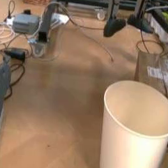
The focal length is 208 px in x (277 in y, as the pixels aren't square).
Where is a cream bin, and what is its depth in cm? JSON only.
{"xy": [135, 137], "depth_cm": 55.5}
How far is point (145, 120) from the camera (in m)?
0.736
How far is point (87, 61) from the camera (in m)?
1.385
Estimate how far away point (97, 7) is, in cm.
195.8
